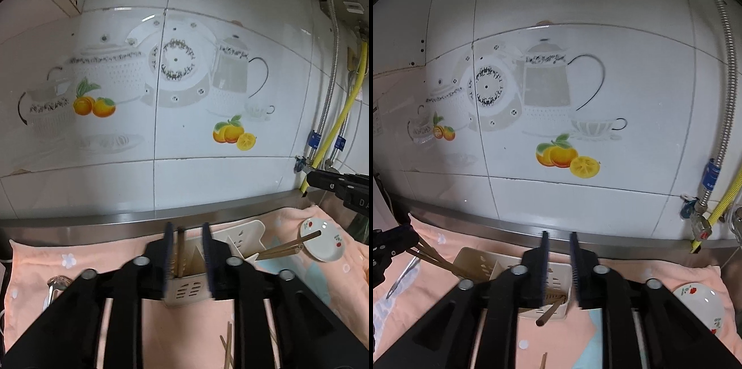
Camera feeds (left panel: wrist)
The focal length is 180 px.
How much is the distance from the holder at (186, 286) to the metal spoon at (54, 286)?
I'd say 0.268 metres.
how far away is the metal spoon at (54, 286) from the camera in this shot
It's roughly 0.229 metres from the lens.
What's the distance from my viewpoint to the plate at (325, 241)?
0.408 metres, roughly.
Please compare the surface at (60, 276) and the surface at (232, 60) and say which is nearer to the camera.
The surface at (232, 60), I think.
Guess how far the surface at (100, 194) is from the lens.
About 0.292 metres.
